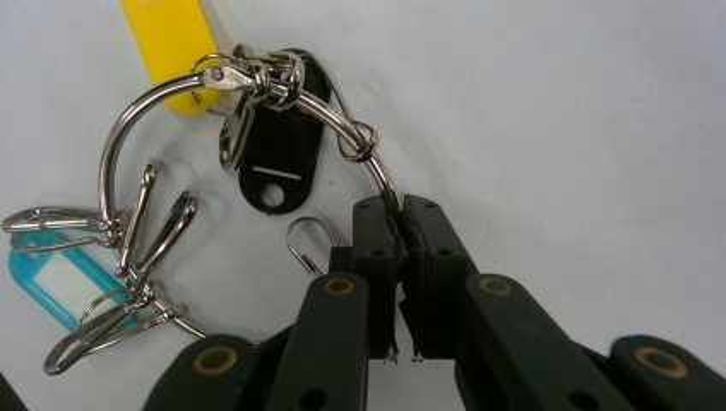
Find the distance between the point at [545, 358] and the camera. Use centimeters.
about 5 centimeters
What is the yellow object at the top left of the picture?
A plastic key tag
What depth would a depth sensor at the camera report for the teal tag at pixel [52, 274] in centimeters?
about 12 centimeters
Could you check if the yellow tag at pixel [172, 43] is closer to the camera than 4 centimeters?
no
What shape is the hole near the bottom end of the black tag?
Round
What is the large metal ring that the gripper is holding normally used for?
Holding keys or tags together
